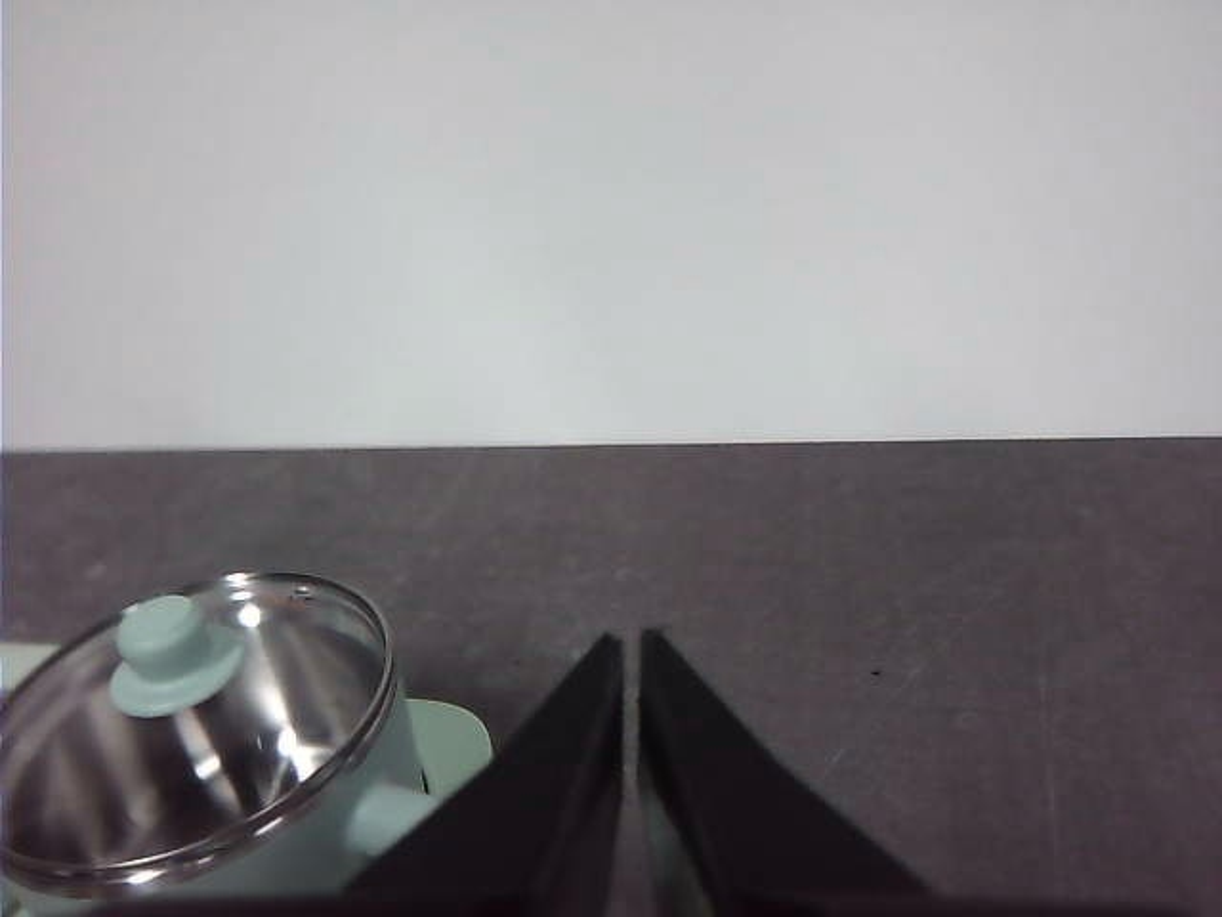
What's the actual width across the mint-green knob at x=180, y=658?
42 millimetres
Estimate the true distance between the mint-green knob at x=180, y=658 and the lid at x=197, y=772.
80 millimetres
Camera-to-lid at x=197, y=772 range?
374 millimetres
